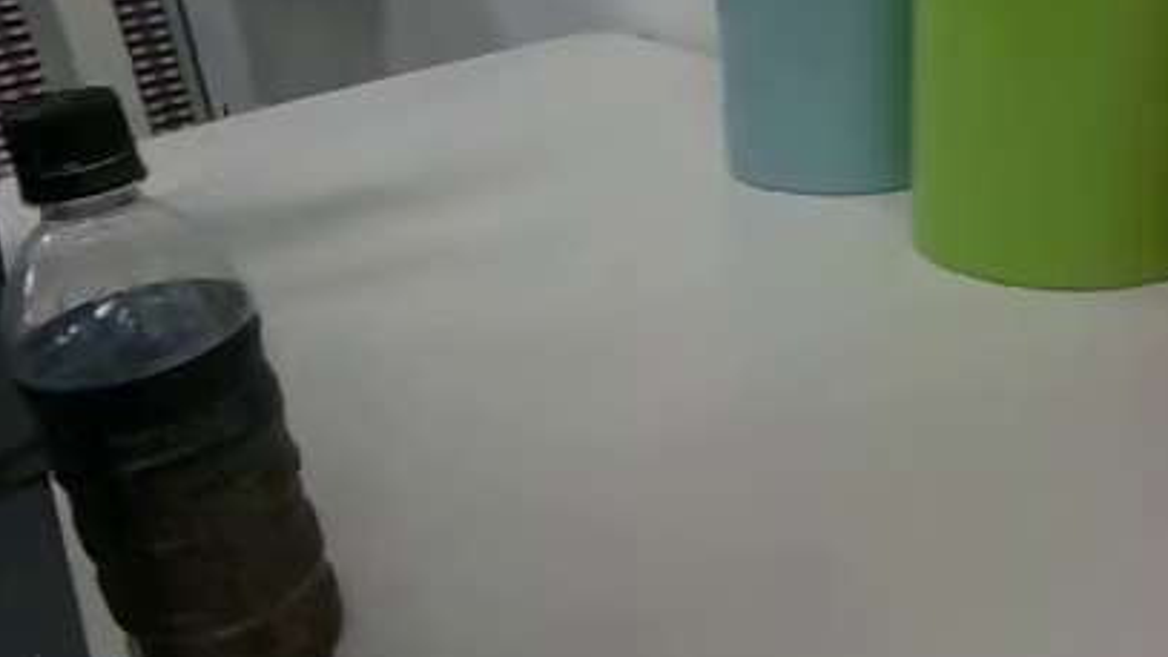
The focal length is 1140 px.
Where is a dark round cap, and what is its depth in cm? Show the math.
Position in the image: (67, 144)
Endpoints: (14, 160), (127, 127)
Size in pixels = sqrt((127 - 14)^2 + (160 - 127)^2) = 118 px
Actual size: about 2.8 cm
Distance from the camera = focal length * actual size / size in pixels = 1140 * 2.8 / 118 = 27.1 cm
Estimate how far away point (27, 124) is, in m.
0.272
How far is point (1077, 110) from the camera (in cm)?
46.8
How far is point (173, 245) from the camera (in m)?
0.298
